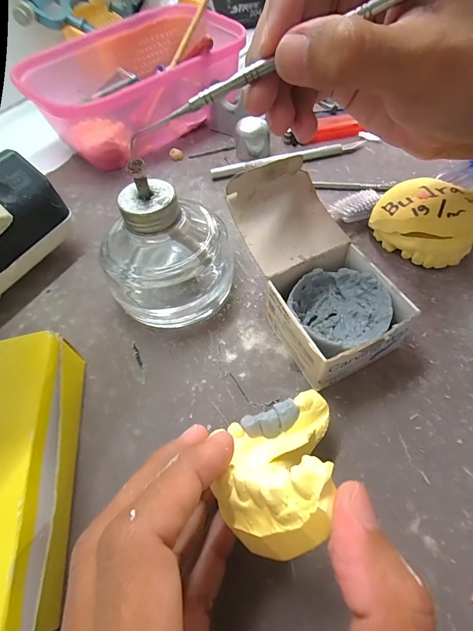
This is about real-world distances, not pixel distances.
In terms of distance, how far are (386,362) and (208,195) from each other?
18.7 cm

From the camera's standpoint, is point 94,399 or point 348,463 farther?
point 94,399

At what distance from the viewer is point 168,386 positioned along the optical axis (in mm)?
181

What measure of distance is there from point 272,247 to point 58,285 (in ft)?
0.490

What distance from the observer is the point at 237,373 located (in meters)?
0.181

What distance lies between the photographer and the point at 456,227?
19.0cm

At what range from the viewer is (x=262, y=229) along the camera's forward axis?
7.15 inches

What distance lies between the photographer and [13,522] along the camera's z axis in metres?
0.120

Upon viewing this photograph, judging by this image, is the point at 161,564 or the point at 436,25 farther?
the point at 436,25

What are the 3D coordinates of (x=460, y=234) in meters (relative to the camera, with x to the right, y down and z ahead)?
(0.132, -0.048, 0.193)

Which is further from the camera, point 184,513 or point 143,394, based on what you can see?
point 143,394

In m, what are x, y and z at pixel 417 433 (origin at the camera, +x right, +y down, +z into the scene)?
(0.086, 0.056, 0.156)

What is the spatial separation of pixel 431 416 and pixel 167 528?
136mm

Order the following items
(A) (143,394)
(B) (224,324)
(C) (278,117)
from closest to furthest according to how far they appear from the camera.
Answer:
(C) (278,117) < (A) (143,394) < (B) (224,324)

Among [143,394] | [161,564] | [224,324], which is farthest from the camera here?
[224,324]

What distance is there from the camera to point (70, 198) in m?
0.285

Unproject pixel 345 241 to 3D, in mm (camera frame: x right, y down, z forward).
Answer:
(59, -41, 180)

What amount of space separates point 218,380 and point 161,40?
0.374 metres

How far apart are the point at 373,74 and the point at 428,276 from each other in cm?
12.9

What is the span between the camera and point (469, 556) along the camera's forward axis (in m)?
0.129

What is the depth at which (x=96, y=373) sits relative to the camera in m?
0.189

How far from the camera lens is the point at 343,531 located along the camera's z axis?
0.085m

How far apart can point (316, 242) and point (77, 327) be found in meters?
0.153
